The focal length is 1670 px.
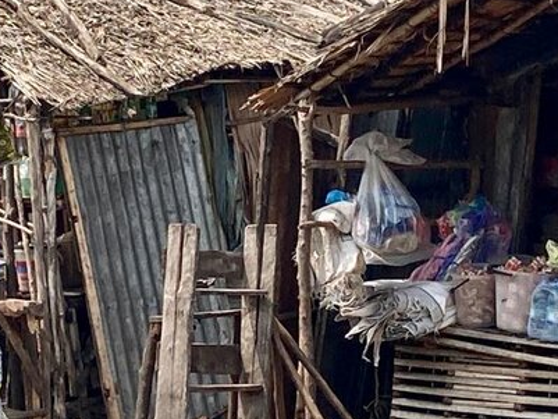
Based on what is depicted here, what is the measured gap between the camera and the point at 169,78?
10.8 meters

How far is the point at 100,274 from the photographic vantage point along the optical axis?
10.7 meters

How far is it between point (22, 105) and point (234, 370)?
270 cm

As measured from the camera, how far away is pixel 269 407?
9060 mm

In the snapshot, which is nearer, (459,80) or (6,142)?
(6,142)

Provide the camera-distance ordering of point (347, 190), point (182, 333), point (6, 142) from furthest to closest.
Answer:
1. point (347, 190)
2. point (182, 333)
3. point (6, 142)

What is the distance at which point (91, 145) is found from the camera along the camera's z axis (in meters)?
10.8

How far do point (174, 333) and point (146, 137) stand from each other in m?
3.28

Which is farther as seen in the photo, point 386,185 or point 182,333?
point 386,185

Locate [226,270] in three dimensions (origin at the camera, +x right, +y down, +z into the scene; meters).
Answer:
(-0.26, 0.30, 8.26)

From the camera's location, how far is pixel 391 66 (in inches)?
368

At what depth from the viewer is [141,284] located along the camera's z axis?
10.9 m

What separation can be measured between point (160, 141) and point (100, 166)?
57cm

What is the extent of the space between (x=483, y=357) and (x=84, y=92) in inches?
115

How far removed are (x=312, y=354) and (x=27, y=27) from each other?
301 centimetres

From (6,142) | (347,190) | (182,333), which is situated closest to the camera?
(6,142)

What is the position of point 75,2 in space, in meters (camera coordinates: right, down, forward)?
(-1.39, -1.42, 11.43)

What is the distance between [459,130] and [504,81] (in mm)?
662

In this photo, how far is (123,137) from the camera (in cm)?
1100

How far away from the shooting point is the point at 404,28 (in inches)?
341

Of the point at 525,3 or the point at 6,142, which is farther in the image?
the point at 525,3

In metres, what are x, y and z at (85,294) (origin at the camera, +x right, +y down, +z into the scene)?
(-1.24, 0.55, 10.72)

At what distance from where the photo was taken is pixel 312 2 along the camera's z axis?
518 inches
